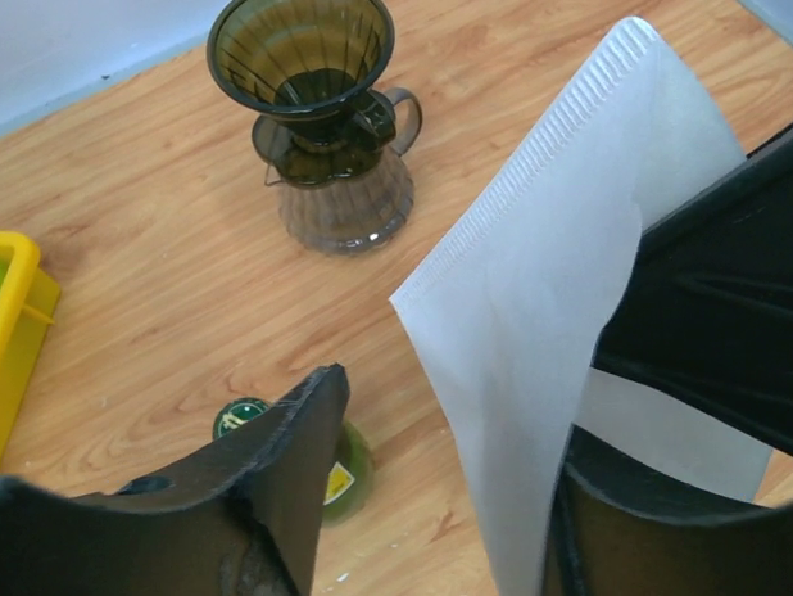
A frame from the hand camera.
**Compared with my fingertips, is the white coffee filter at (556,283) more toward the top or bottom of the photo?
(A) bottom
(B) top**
B

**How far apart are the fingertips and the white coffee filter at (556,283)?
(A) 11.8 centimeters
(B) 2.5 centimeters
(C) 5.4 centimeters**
C

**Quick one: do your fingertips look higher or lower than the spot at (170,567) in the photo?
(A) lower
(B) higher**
B

